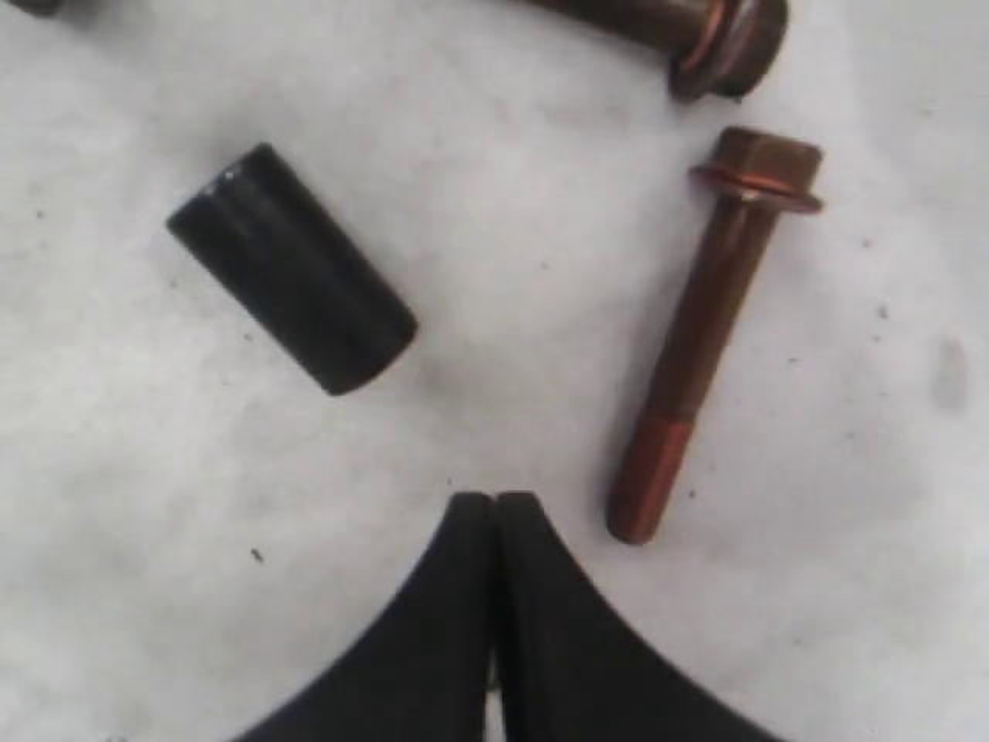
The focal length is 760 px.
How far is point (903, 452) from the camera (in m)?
0.162
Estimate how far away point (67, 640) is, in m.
0.139
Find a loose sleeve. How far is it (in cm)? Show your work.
Position in the image: (291, 266)
Edges: (214, 181), (383, 370)
Apparent span = sqrt((383 - 214)^2 + (370 - 181)^2) = 254 px
True span ≈ 3.6 cm
Depth = focal length * true span / apparent span = 760 * 3.6 / 254 = 10.8 cm
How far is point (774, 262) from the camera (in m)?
0.140
